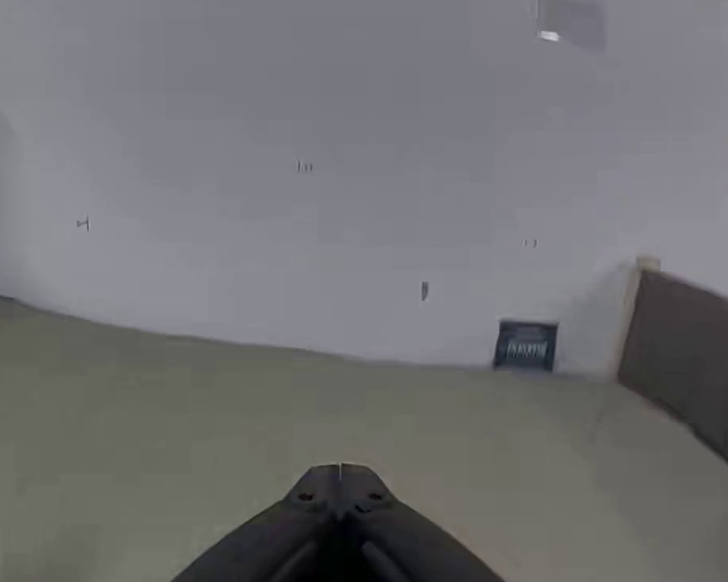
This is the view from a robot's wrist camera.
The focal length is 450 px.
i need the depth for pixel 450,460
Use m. About 0.709 meters
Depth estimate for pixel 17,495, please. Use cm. About 43.5 centimeters
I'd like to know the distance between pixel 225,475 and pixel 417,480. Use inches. About 11.3 inches
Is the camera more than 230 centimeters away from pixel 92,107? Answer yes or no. No
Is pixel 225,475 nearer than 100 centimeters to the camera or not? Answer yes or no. Yes
